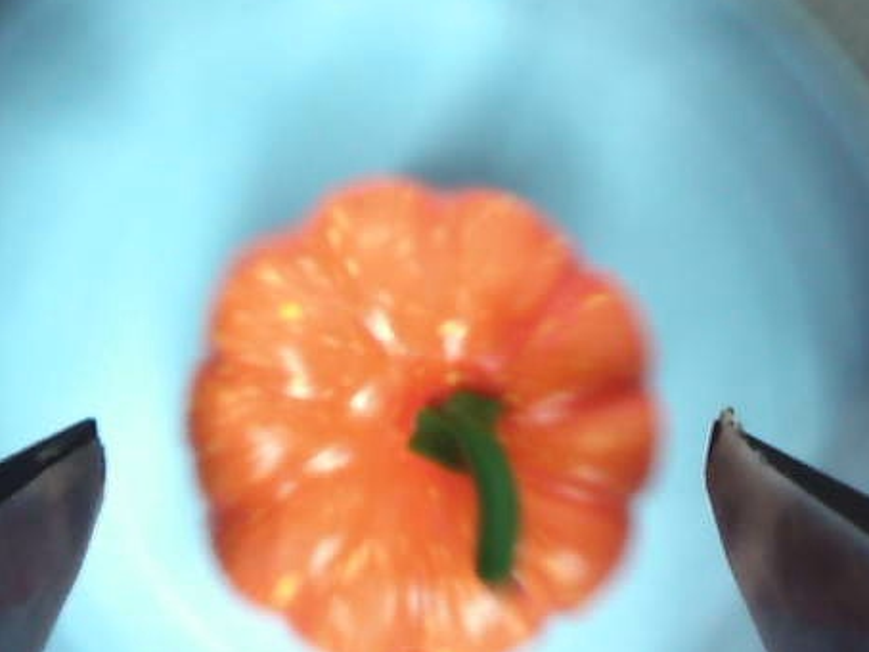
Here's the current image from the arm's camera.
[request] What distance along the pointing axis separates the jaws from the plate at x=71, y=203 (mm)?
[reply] 51
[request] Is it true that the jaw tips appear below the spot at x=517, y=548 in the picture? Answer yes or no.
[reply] no
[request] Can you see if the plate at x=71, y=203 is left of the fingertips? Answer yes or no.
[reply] yes
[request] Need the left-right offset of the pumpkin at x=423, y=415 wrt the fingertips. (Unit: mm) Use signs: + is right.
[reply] +2
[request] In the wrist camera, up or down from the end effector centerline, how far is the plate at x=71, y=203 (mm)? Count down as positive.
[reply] -24
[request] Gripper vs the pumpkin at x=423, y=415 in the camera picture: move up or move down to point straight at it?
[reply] up
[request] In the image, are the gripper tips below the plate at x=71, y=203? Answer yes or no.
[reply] yes
